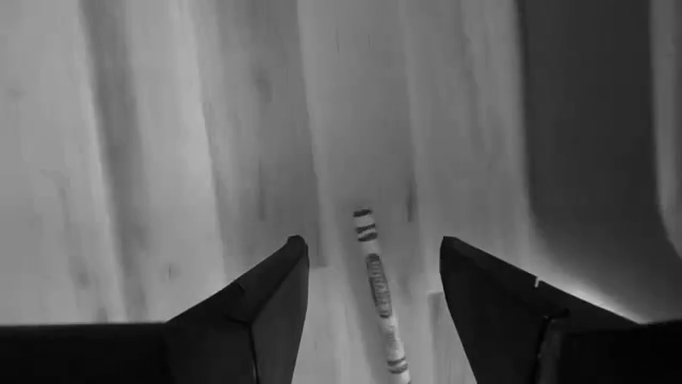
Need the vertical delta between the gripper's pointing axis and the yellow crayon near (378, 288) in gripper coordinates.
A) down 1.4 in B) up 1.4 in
A
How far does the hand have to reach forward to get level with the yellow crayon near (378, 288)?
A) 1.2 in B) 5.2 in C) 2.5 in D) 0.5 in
A
